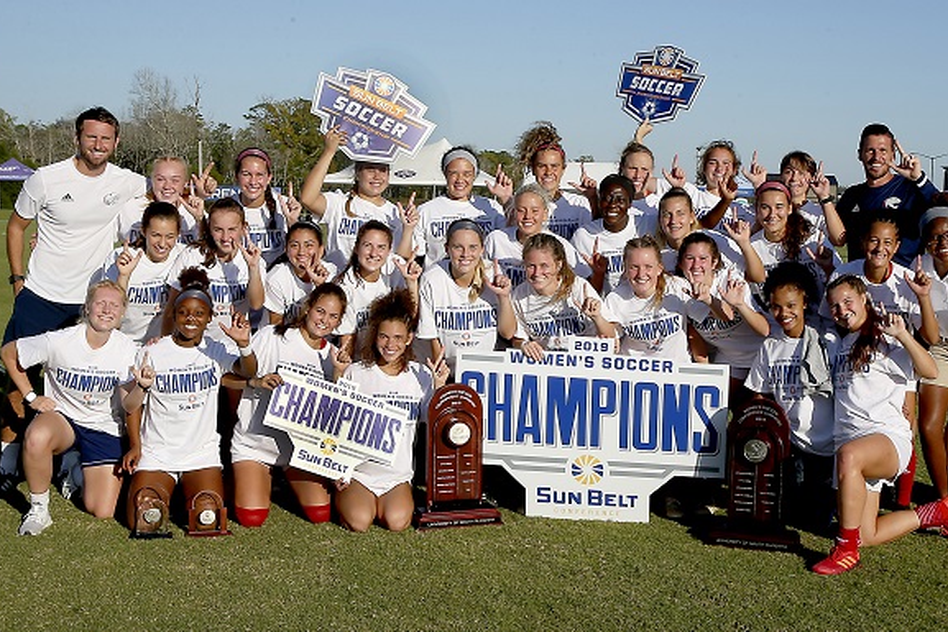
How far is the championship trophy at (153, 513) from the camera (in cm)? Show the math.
Edge pixels: (151, 488), (151, 539)
Real span ≈ 26.4 cm
Span in pixels = 539 - 488 = 51 px
Focal length ≈ 1030 px
Distance from the camera = focal length * real span / span in pixels = 1030 * 26.4 / 51 = 533.2 cm
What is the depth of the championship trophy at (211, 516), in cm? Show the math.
Edge pixels: (208, 490), (208, 536)
Real span ≈ 24.1 cm
Span in pixels = 536 - 490 = 46 px
Distance from the camera = focal length * real span / span in pixels = 1030 * 24.1 / 46 = 539.6 cm
